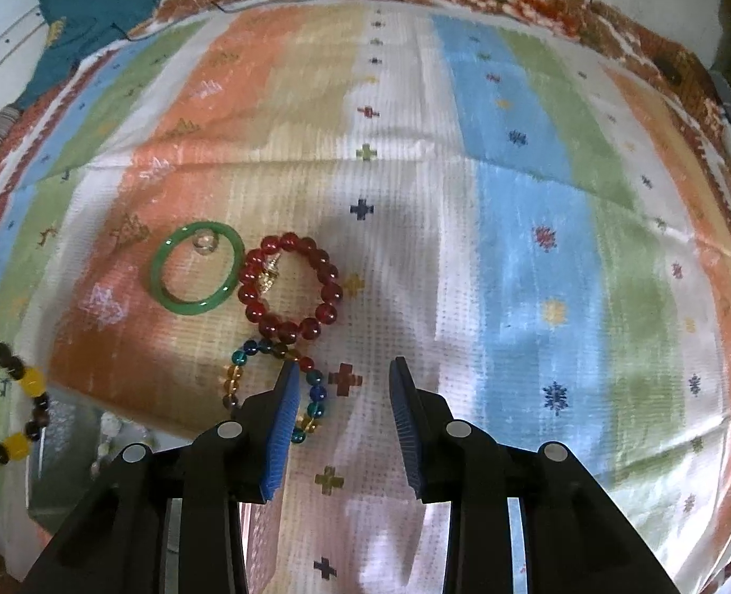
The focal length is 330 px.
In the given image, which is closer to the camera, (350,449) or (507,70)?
(350,449)

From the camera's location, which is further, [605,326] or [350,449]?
[605,326]

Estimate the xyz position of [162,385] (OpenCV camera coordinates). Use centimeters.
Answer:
(-13.1, 5.9, 17.7)

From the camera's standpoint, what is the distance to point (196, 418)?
0.172 m

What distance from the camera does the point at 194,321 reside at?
193 millimetres

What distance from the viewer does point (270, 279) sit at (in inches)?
8.02

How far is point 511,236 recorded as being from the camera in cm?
21.4

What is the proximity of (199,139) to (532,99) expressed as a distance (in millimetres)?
362

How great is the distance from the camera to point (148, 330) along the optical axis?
0.619ft

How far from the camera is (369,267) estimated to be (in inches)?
8.07

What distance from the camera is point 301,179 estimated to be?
23.0cm

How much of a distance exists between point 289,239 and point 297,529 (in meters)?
0.180

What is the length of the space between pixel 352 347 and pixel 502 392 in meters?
0.096

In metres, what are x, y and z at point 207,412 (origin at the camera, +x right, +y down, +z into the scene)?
(-0.095, 0.071, 0.173)

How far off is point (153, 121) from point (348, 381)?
1.113ft

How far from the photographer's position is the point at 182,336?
18.9cm

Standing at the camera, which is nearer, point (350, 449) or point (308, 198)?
point (350, 449)

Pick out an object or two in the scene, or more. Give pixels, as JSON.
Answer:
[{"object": "tray", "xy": [71, 470]}, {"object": "multicolour bead bracelet", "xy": [317, 393]}, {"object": "red bead bracelet", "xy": [291, 289]}, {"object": "green bangle", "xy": [196, 275]}, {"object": "pale bead string", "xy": [110, 436]}]
